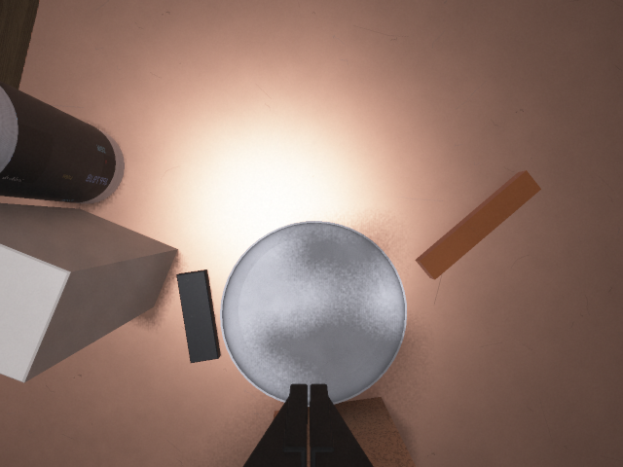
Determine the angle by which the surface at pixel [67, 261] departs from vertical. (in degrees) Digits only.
0
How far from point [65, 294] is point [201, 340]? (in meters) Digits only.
0.149
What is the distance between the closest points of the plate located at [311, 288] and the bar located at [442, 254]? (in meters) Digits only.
0.022
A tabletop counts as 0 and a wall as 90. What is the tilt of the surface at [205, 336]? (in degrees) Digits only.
0
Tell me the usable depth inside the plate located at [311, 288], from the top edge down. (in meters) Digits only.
0.014
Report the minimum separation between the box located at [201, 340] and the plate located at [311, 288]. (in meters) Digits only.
0.009
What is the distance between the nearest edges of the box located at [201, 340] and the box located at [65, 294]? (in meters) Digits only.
0.009
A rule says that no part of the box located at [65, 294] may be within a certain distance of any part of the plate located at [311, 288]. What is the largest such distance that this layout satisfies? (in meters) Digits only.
0.049
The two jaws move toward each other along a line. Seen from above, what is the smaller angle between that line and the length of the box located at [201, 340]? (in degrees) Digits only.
81
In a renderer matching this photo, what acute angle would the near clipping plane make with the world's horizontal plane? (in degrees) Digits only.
3
